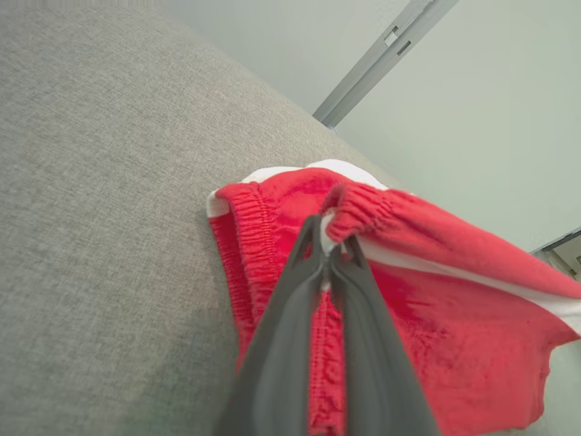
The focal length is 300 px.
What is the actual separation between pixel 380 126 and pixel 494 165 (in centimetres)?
38.4

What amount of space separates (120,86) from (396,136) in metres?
0.703

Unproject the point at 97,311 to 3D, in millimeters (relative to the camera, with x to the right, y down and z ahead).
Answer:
(-76, 37, 123)

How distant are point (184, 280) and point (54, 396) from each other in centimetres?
6.2

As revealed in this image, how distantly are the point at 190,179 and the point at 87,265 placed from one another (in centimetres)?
7.4

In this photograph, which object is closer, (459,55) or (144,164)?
(144,164)

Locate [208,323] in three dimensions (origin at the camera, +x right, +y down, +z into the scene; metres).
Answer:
(-0.038, 0.050, 0.145)

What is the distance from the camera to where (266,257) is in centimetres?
15.7

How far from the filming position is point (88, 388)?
0.360ft

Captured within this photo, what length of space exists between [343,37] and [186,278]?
2.046 ft

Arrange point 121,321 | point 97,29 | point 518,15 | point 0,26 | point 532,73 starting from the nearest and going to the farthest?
point 121,321 → point 0,26 → point 97,29 → point 518,15 → point 532,73

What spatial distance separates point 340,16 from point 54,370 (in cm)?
67.3

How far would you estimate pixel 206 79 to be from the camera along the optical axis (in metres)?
0.262

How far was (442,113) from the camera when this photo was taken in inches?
27.90

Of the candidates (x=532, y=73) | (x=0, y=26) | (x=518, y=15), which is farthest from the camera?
(x=532, y=73)

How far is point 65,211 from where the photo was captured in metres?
0.134

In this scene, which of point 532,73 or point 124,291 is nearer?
point 124,291

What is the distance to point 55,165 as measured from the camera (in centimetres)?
14.2

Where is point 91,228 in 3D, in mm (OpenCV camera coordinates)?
(-88, 5, 137)

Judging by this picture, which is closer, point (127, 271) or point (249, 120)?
point (127, 271)

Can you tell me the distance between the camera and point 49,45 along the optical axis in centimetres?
17.7

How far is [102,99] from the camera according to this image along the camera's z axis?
17.8 centimetres

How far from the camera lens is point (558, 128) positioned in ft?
2.362
